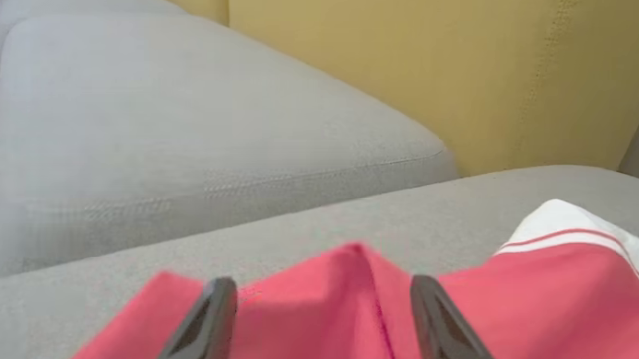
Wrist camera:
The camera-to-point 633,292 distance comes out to 0.221m.
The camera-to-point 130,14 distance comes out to 1.245m.
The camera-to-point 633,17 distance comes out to 0.608m.
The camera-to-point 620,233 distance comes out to 0.265m.
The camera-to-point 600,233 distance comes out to 0.240m.
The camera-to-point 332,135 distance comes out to 0.575m.
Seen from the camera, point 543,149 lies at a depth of 0.644m.
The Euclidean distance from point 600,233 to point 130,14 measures 1.276m.
